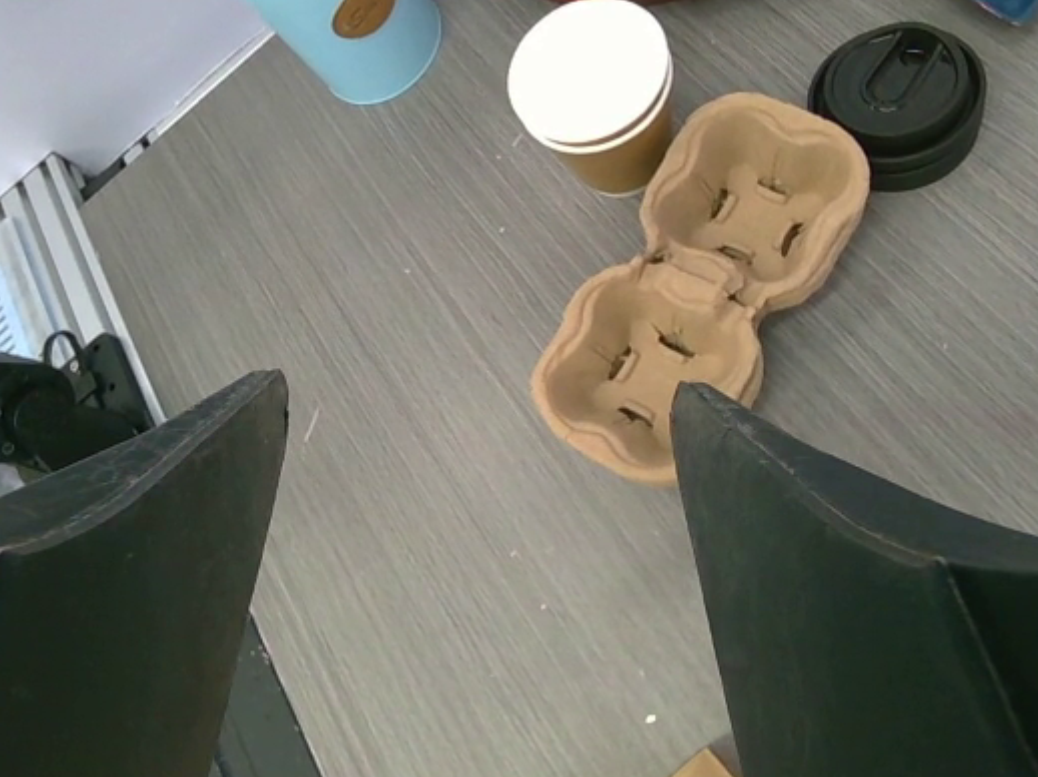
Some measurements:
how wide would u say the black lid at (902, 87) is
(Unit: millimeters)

roughly 77 millimetres

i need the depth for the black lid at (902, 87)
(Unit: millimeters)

roughly 420 millimetres

